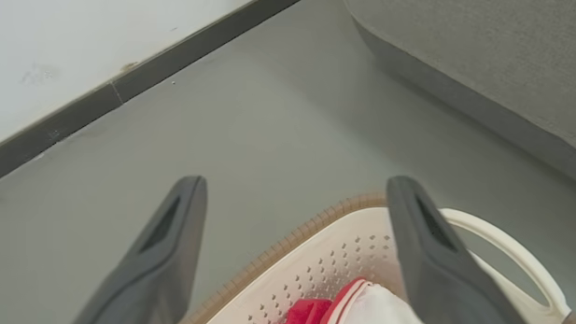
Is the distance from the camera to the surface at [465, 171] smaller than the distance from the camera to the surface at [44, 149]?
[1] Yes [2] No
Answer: 1
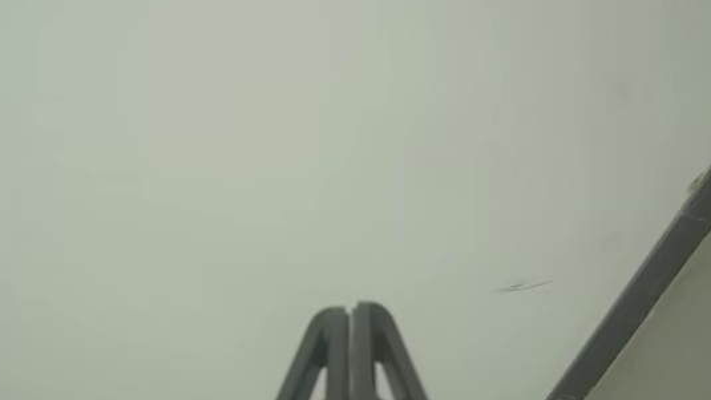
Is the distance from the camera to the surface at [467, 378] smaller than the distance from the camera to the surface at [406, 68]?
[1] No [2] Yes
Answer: 1
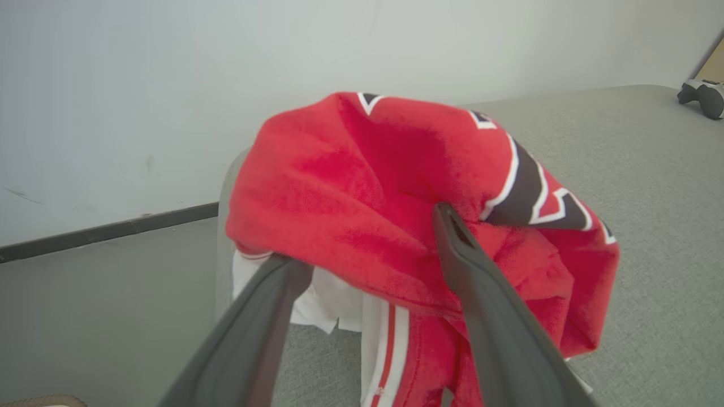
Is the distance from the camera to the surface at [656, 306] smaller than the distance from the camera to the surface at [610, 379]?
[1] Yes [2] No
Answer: 2
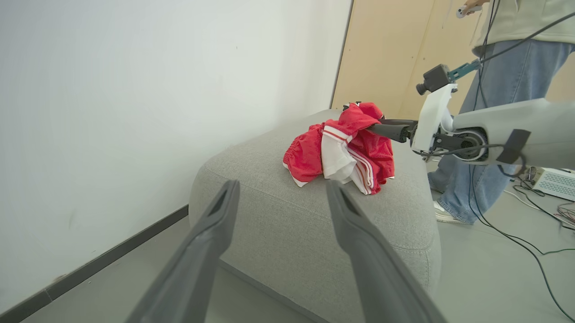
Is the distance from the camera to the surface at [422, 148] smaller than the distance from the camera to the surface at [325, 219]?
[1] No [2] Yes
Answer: 2
